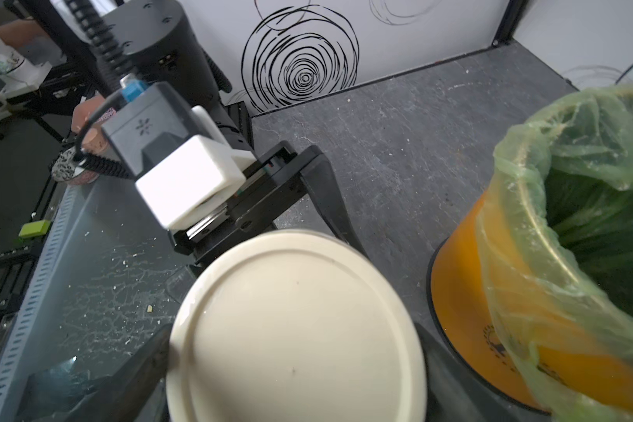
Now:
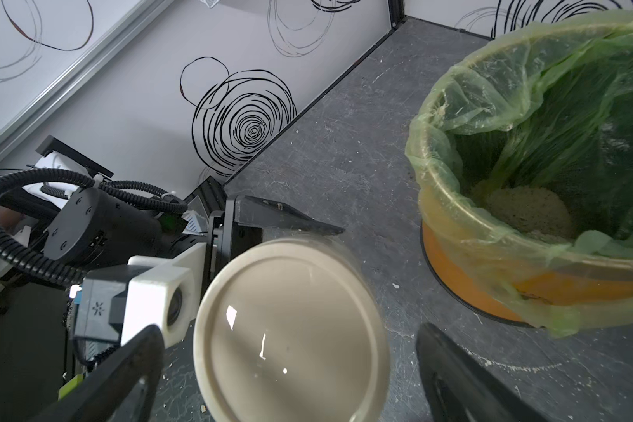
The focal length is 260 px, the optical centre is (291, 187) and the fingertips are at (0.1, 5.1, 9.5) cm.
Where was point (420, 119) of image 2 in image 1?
[531, 125]
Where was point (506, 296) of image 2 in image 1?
[523, 358]
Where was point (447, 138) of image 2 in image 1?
[550, 162]
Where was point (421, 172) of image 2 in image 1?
[509, 181]
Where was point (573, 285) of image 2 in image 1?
[629, 386]
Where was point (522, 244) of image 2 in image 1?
[611, 314]
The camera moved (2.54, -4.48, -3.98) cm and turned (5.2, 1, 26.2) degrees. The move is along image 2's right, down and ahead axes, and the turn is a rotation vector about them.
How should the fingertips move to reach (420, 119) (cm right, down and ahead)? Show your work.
Match in image 1: (531, 125)
Lens distortion: small
Without the rotation = (531, 125) rotated by (-5.2, -1, -26.2) degrees = (471, 56)
Shift in y = 56 - 119 = -63 px
Pixels from centre = 56 - 187 = -131 px
Depth = (focal length * move down - pixels from centre * move ahead) / shift = (260 * (-4.48) - (-131) * (-3.98)) / (-63) = (-1164.8 - 521.38) / (-63) = -1686.18 / (-63) = 26.8 cm
Right of the camera ≈ 13.3 cm
Down from the camera ≈ -6.5 cm
From the fingertips = (right, down, depth) - fingertips = (13.3, -6.5, 26.8) - (0.1, 5.1, 9.5) = (13.2, -11.6, 17.3) cm
If I closed now, would that point be between the fingertips? no
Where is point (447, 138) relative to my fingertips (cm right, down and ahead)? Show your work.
Match in image 1: (550, 162)
Lens distortion: small
Without the rotation = (550, 162) rotated by (-5.2, -1, -26.2) degrees = (505, 79)
Shift in y = 79 - 138 = -59 px
Pixels from centre = 79 - 187 = -108 px
Depth = (focal length * move down - pixels from centre * move ahead) / shift = (260 * (-4.48) - (-108) * (-3.98)) / (-59) = (-1164.8 - 429.84) / (-59) = -1594.64 / (-59) = 27.0 cm
Right of the camera ≈ 16.3 cm
Down from the camera ≈ -4.8 cm
From the fingertips = (right, down, depth) - fingertips = (16.3, -4.8, 27.0) - (0.1, 5.1, 9.5) = (16.2, -9.9, 17.5) cm
If I closed now, would that point be between the fingertips? no
